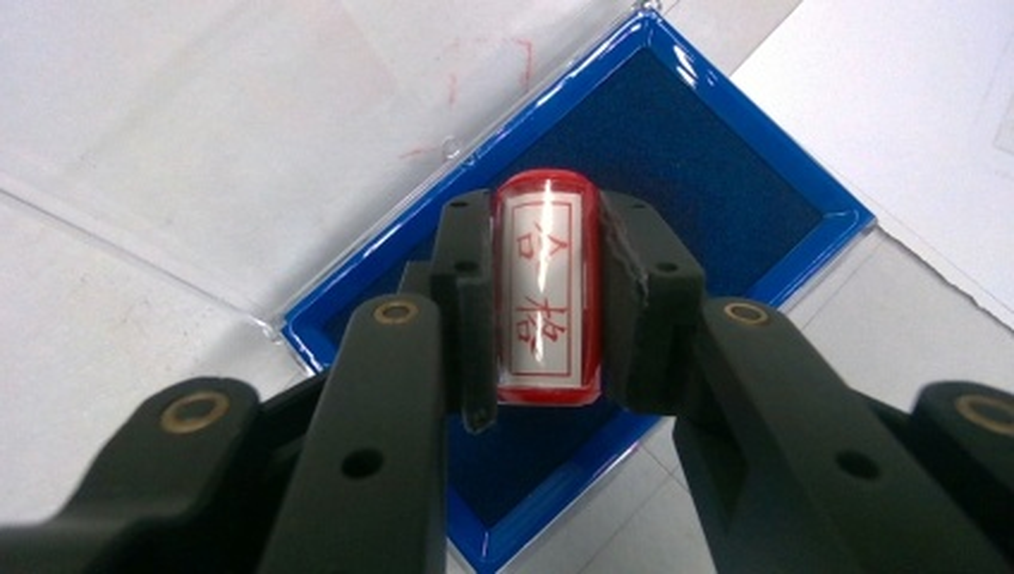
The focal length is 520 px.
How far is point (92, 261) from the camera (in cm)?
15.6
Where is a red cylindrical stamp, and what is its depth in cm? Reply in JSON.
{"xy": [546, 197], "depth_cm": 10.7}
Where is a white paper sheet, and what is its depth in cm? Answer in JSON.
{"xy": [878, 77], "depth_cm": 15.2}
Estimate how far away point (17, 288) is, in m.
0.156
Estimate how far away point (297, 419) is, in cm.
7.6
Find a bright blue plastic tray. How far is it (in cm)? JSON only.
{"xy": [642, 120], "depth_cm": 13.9}
